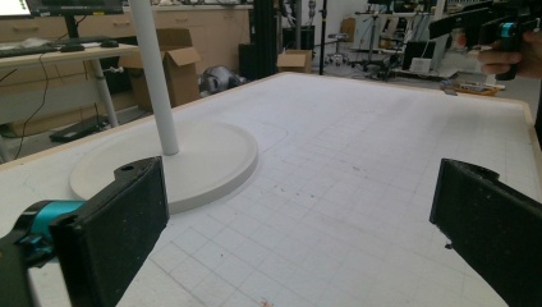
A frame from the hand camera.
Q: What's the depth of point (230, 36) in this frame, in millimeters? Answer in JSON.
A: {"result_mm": 3253}
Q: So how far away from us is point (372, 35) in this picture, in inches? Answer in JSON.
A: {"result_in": 141.0}
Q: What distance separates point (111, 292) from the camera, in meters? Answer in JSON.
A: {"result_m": 0.060}
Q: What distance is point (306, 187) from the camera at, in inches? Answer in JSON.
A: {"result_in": 11.3}
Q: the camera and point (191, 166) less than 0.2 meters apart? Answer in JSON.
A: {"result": false}
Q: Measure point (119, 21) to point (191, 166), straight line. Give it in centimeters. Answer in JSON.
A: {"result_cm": 249.8}
